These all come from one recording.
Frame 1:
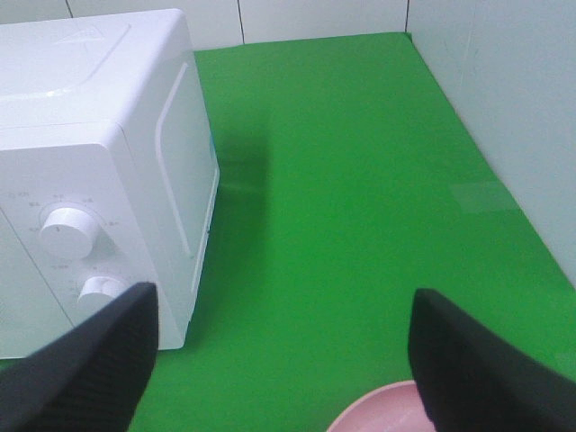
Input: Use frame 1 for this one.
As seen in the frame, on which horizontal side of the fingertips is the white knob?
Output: Left.
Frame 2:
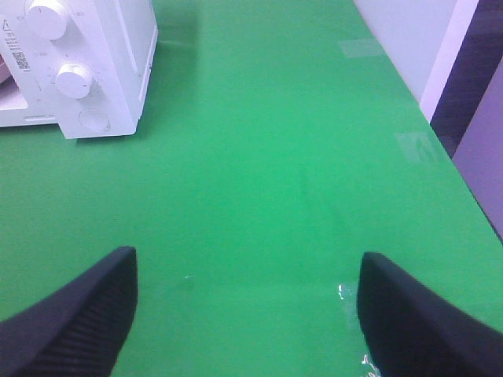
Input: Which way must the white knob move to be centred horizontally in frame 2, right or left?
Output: Right.
